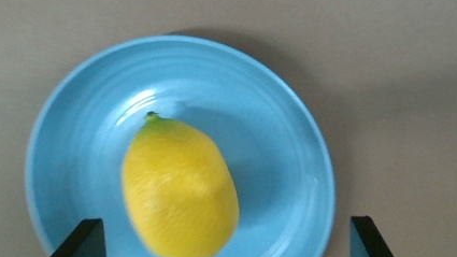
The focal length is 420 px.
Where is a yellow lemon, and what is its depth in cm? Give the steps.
Pixel: (179, 187)
Opposite edges: (123, 166), (236, 223)
Span in the image = √((236 − 123)² + (223 − 166)²) = 127 px
Actual span ≈ 7.4 cm
Distance from the camera = focal length × actual span ÷ span in the image = 420 × 7.4 ÷ 127 = 24.5 cm
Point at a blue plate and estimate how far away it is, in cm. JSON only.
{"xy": [274, 123], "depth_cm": 26.6}
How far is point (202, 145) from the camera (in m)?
0.242
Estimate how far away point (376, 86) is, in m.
0.268
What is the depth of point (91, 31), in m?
0.282
